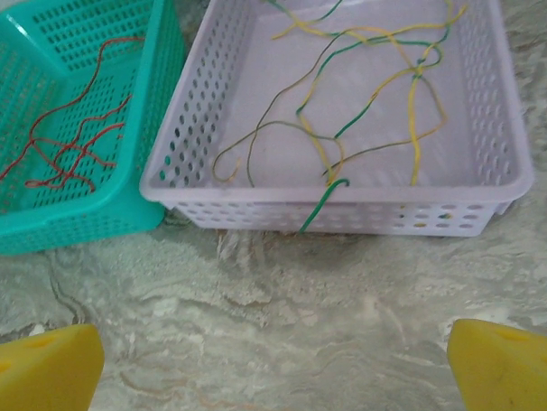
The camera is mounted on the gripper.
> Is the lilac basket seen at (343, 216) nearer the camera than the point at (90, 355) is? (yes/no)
no
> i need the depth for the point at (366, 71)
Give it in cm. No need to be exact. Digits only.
37
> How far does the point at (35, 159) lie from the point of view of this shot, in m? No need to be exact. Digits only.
0.44
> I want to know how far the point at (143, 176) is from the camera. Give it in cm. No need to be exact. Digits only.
27
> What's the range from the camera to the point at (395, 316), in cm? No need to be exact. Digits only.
25
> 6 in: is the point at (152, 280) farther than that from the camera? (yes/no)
yes
